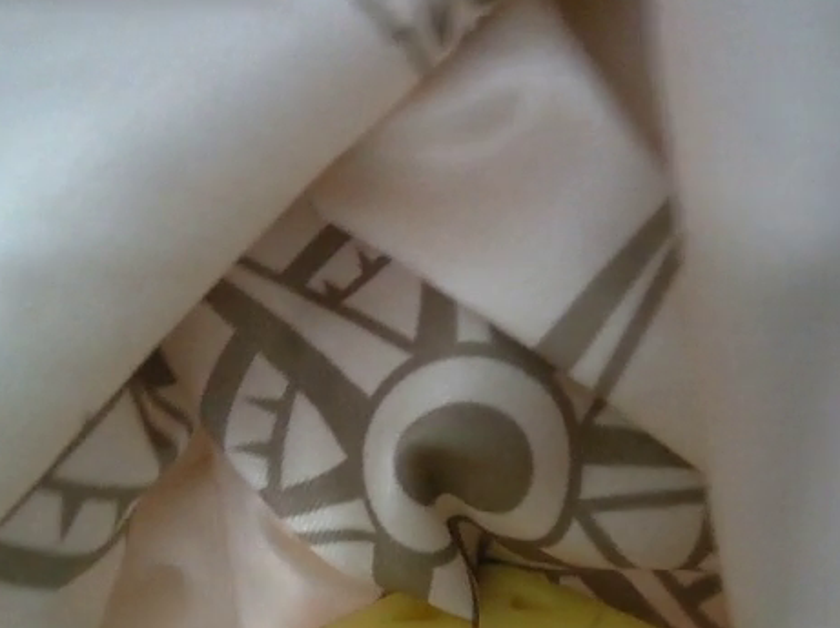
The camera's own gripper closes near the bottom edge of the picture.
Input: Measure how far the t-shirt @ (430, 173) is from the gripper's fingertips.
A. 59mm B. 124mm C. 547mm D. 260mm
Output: A. 59mm
